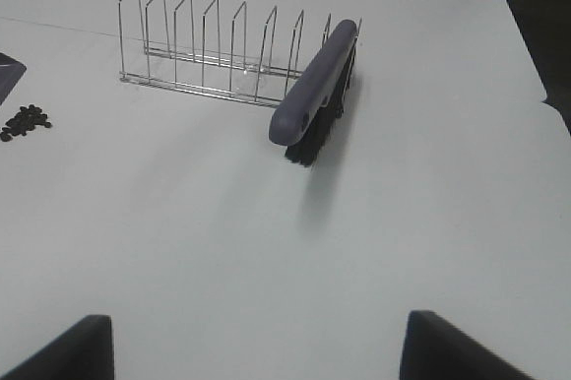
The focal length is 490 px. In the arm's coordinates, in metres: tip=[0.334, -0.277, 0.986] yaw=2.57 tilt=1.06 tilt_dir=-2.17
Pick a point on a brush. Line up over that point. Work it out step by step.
Brush: pixel (314, 83)
Where the gripper would land: below the picture
Offset right in the picture ≈ 0.069 m
Offset up in the picture ≈ 0.333 m
Picture right, in the arm's axes = (cos(yaw), sin(yaw)) = (cos(2.57), sin(2.57)) = (-0.841, 0.541)
Picture up, in the arm's axes = (-sin(yaw), cos(yaw)) = (-0.541, -0.841)
Move = offset right × picture right + offset up × picture up = 0.069 × (-0.841, 0.541) + 0.333 × (-0.541, -0.841) = (-0.238, -0.243) m
Goal = tip + move = (0.334, -0.277) + (-0.238, -0.243) = (0.096, -0.520) m
Distance to move = √((-0.238)² + (-0.243)²) = 0.340 m
Already lined up (within 0.02 m)? 0.340 ≥ 0.02, so no
